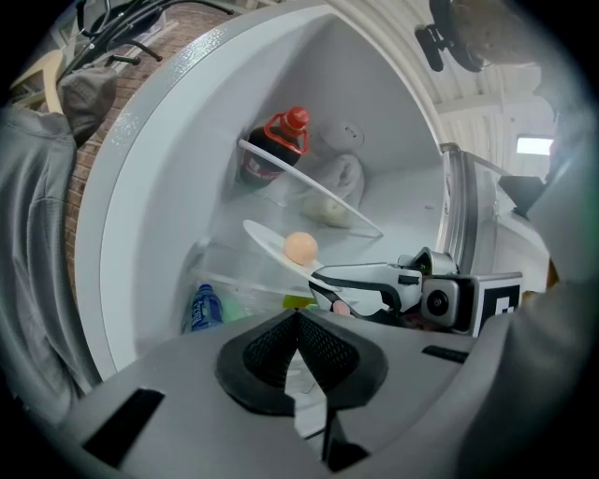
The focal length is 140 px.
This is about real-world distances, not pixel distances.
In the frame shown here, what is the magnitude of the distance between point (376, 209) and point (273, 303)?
1.650ft

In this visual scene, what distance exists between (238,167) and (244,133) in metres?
0.140

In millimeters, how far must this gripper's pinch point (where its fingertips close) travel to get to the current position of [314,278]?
40

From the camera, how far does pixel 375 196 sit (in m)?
0.419

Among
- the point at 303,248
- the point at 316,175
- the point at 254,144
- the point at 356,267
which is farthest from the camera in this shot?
the point at 316,175

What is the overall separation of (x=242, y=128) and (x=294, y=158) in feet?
0.360

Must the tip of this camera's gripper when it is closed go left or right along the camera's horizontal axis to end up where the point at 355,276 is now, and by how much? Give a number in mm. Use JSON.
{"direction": "right", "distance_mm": 49}

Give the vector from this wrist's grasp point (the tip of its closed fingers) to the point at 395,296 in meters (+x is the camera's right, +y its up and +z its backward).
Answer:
(0.085, -0.001, -0.004)

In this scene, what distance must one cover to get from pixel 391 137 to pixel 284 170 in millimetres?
283

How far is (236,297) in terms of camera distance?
46.7cm

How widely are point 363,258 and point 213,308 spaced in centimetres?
41.6

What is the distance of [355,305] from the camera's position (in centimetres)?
37.1

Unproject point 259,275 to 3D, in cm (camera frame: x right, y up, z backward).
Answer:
(-14.1, -13.4, -50.4)

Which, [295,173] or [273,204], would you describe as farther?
[273,204]

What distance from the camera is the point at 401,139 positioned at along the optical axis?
0.259 metres

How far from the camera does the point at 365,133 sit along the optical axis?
0.290m

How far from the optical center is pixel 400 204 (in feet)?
1.134

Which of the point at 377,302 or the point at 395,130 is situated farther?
the point at 377,302

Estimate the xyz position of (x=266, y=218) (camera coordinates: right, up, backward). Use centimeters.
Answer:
(-11.2, 7.4, -49.1)

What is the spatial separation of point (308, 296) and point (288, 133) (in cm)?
28.1

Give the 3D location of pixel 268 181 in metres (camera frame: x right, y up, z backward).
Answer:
(-0.081, 0.157, -0.366)

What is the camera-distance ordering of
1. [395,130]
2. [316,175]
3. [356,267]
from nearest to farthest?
[356,267], [395,130], [316,175]

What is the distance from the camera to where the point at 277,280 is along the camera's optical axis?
53.9 centimetres

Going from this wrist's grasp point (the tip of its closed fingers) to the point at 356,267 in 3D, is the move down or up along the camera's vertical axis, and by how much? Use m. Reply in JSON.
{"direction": "up", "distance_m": 0.026}

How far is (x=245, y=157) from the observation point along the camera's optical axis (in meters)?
0.244

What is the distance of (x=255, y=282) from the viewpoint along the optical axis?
19.70 inches

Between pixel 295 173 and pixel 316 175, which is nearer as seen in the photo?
pixel 295 173
